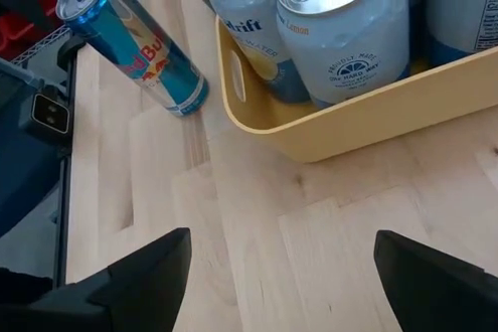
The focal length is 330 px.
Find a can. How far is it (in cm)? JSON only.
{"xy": [113, 23], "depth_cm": 23.9}
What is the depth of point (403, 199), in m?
0.221
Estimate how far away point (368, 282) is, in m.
0.213
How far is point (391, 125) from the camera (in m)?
0.208
